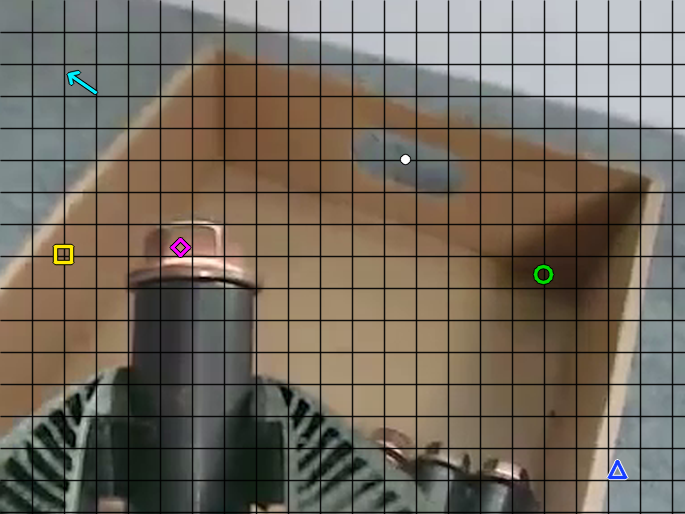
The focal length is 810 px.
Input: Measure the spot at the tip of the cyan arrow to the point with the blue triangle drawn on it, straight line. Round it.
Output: Between the spot at the tip of the cyan arrow and the point with the blue triangle drawn on it, the distance is 32 cm.
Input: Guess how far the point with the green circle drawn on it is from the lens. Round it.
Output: The distance between the lens and the point with the green circle drawn on it is 35 cm.
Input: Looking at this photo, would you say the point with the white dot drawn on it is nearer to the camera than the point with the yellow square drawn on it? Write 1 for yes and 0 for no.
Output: 0
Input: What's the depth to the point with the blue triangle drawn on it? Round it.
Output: The camera depth at the point with the blue triangle drawn on it is 30 cm.
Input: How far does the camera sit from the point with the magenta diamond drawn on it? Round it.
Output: From the lens, the point with the magenta diamond drawn on it is about 12 cm away.
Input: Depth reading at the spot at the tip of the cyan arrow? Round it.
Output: Relative to the camera, the spot at the tip of the cyan arrow sits at a depth of 41 cm.
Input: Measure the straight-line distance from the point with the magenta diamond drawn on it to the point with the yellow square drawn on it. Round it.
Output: Measured point to point, the point with the magenta diamond drawn on it and the point with the yellow square drawn on it are 16 cm apart.
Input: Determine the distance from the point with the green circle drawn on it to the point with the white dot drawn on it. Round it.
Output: The distance of the point with the green circle drawn on it from the point with the white dot drawn on it is about 9 cm.
